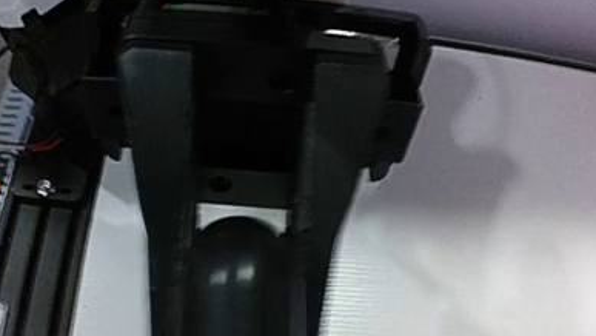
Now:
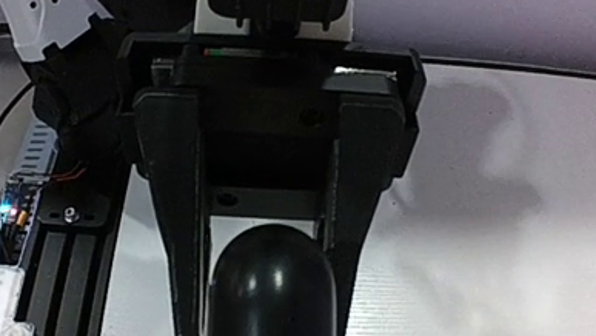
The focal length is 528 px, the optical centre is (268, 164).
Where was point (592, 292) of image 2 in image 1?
[572, 288]
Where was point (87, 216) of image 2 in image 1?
[62, 189]
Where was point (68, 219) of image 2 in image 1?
[43, 192]
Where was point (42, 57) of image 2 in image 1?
[20, 24]
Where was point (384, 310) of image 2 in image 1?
[365, 298]
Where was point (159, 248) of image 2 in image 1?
[138, 225]
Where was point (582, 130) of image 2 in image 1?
[570, 122]
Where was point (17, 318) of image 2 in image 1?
out of view
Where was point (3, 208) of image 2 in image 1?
out of view
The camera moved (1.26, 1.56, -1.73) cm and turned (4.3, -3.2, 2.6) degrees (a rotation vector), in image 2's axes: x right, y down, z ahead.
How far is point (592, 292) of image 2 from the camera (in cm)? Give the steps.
Same point in image 1: (572, 288)
Lens distortion: too large to triangulate
Depth ≈ 44.1 cm
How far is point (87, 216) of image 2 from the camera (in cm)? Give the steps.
Same point in image 1: (62, 189)
Lens distortion: too large to triangulate
Depth ≈ 47.2 cm
